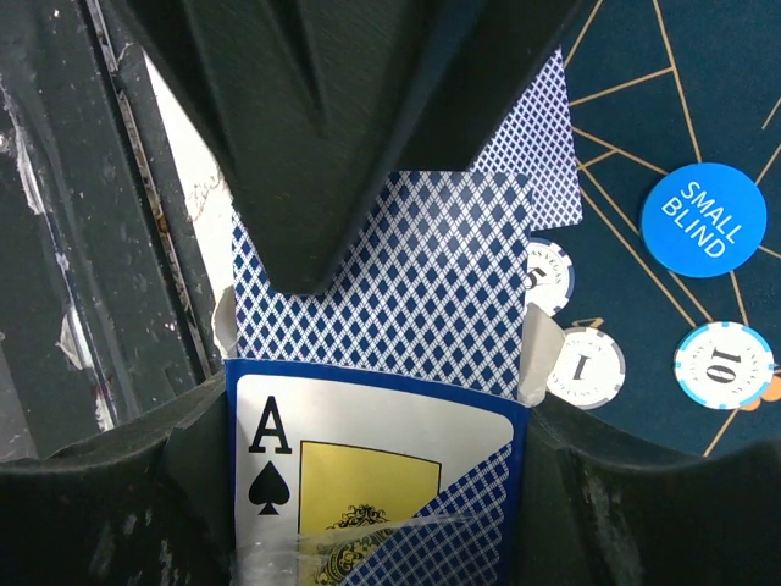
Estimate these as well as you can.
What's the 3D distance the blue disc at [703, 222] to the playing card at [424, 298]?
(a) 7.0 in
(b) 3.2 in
(a)
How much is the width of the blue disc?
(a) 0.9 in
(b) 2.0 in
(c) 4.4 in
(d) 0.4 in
(b)
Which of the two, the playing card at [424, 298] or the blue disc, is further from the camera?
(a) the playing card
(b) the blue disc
(b)
